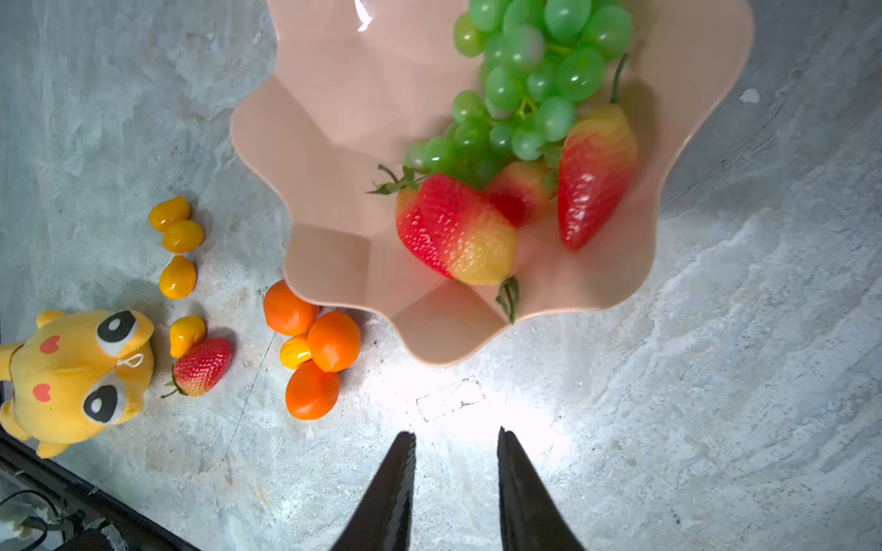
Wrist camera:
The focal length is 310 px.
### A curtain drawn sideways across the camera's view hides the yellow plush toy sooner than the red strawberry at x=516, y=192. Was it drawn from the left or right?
Left.

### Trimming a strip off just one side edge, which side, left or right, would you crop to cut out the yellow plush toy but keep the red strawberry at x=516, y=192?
Left.

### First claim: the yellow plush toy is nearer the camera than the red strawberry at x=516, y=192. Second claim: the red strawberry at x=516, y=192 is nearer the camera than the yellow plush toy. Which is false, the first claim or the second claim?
The first claim.

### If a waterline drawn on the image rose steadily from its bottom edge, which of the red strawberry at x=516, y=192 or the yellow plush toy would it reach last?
The red strawberry.

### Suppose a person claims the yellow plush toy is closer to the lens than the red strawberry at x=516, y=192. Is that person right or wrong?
Wrong.

